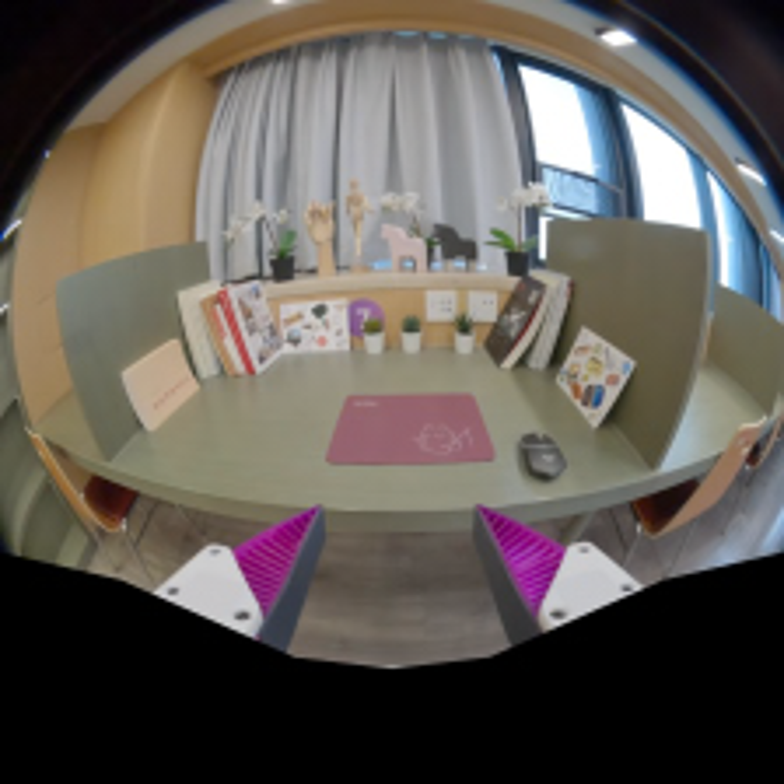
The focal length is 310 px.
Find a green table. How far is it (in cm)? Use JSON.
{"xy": [211, 449], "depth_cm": 48.3}
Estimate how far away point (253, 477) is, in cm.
42.4
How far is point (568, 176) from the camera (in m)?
1.075
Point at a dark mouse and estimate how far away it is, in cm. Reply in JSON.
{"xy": [540, 456], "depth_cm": 39.8}
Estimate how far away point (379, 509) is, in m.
0.371
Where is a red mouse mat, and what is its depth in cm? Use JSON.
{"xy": [414, 428], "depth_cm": 52.3}
